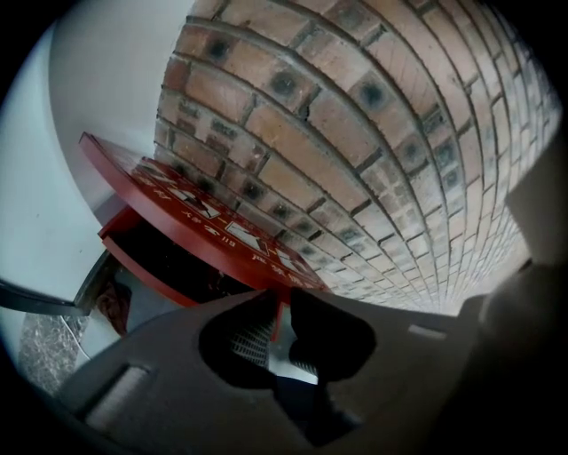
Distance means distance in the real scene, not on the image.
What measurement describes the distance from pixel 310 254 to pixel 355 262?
0.141m

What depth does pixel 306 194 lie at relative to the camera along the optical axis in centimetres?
23.5

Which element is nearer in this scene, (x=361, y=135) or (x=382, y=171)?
(x=361, y=135)

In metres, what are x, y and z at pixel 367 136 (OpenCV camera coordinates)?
(0.114, -0.119, 0.147)

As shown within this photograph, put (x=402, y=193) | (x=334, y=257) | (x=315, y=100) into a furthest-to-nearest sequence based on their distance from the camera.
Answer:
(x=334, y=257)
(x=402, y=193)
(x=315, y=100)

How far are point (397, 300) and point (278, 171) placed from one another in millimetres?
962

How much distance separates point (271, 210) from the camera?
0.908ft

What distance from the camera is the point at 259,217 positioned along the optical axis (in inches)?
11.68

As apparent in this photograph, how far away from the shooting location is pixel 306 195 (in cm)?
23.7

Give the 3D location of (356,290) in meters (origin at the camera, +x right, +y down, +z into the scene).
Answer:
(0.318, 0.295, 0.516)

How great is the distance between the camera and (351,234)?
0.930 feet

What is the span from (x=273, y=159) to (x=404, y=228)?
310 millimetres

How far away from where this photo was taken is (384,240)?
27.8cm

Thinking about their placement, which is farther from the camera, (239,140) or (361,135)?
(239,140)

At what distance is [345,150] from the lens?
16.8cm

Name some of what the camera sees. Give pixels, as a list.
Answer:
- pale panel (53, 205)

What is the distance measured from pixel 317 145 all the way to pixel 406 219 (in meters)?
0.236

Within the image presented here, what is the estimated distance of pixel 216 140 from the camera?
0.615 ft
